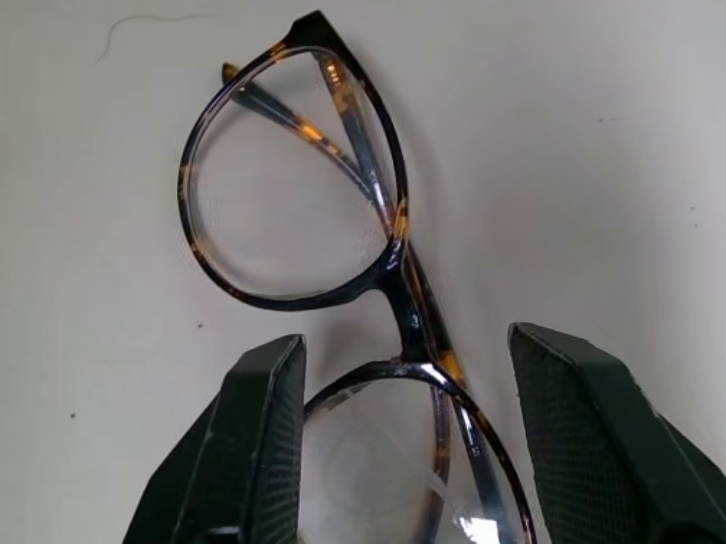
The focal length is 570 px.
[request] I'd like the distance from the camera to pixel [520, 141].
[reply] about 13.8 cm
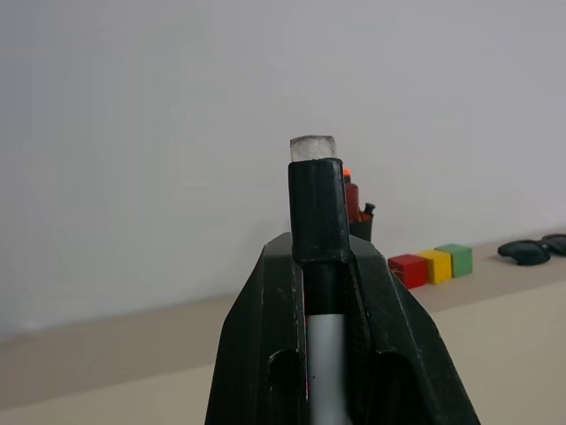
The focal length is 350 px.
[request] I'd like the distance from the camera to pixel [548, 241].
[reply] about 57.4 cm
